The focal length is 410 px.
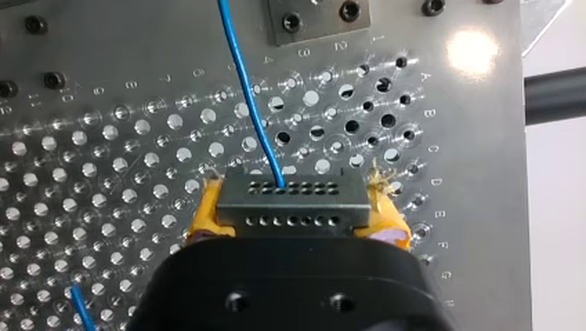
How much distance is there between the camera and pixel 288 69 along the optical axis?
0.229 metres

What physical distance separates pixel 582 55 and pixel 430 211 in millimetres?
135

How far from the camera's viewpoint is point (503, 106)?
0.741ft

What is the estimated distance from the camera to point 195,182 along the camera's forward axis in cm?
25.1

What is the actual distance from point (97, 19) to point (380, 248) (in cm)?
21.6

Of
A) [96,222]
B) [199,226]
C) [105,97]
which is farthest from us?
[96,222]

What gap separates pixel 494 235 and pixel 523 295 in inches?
1.78

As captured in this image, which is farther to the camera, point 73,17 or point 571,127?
point 571,127

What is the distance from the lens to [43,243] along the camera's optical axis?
0.271m

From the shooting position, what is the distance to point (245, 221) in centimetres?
11.4

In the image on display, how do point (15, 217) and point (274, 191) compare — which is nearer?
point (274, 191)

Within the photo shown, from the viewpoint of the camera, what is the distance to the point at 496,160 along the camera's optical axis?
23.4cm

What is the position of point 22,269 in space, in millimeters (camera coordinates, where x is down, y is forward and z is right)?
(67, 277, -180)

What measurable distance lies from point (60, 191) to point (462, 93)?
0.246 m

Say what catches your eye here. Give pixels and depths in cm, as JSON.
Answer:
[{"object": "dark hole-dotted connector", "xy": [290, 196], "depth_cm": 11.5}, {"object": "perforated metal table", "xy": [104, 173], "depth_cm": 25.4}]

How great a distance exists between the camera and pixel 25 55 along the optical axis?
23.8 cm

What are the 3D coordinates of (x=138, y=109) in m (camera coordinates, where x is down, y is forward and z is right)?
(-0.035, 0.242, -0.089)

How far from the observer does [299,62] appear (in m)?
0.227
